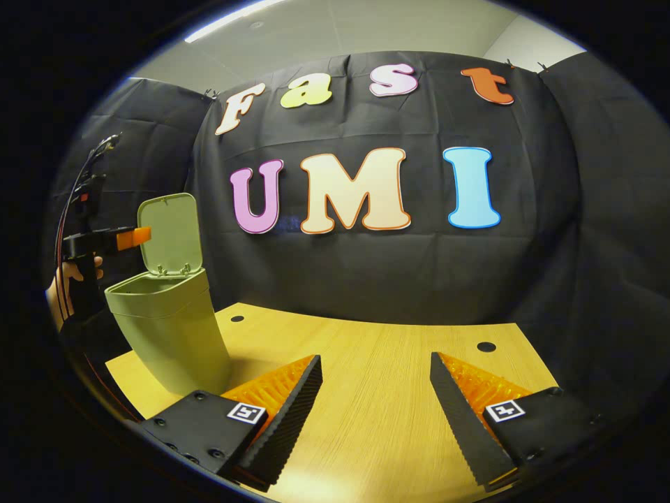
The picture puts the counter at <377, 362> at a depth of 18.9 inches.
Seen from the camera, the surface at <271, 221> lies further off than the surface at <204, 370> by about 19.3 inches.
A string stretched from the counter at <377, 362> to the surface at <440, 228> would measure 17.7 inches.
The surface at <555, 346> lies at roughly 19.0 inches from the camera.
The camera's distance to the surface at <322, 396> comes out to 14.5 inches.
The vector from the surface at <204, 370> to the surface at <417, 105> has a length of 39.7 inches.
